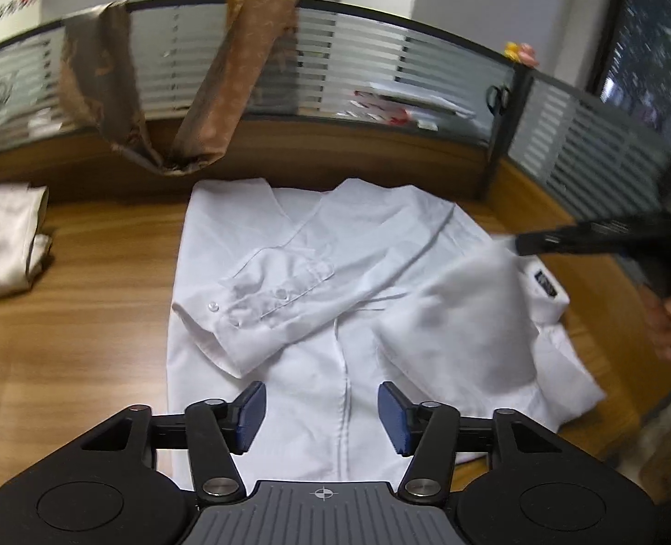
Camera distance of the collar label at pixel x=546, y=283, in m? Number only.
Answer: 0.485
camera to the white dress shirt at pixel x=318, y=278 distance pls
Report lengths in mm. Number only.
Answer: 410
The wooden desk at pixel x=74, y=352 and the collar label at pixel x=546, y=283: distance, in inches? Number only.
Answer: 25.7
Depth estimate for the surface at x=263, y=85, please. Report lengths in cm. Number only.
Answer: 47.6
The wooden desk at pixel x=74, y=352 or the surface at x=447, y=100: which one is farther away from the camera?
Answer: surface at x=447, y=100
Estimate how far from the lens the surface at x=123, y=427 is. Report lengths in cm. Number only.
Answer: 7.3
